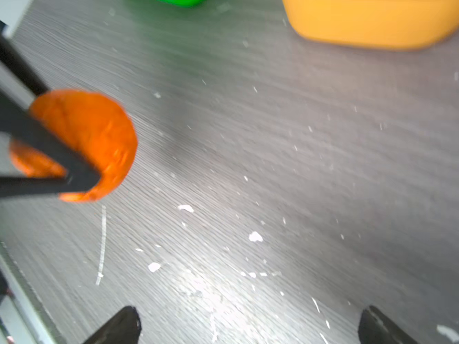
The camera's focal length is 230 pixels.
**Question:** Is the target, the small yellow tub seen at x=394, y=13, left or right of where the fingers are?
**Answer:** right

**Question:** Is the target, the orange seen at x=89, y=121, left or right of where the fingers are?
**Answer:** left

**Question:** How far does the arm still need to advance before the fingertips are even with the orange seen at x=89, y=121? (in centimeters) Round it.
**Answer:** 7

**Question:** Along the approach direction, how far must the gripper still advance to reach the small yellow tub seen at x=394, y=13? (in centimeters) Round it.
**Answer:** 12

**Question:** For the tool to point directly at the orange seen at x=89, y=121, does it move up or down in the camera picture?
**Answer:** up

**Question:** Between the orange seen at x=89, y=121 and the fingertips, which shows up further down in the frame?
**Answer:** the fingertips

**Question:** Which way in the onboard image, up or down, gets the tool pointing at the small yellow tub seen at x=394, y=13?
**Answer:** up

